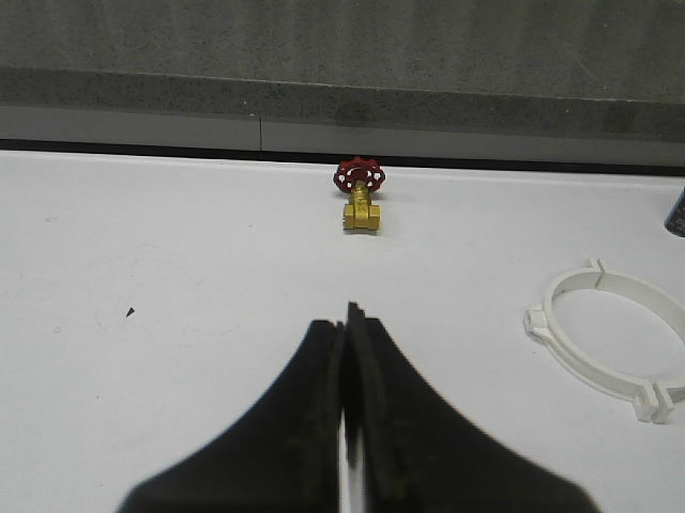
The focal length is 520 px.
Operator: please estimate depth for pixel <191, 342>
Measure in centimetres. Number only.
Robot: 39.6
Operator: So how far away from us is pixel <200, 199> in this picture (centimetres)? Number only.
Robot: 53.4
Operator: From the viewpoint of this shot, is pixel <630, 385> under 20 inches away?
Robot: Yes.
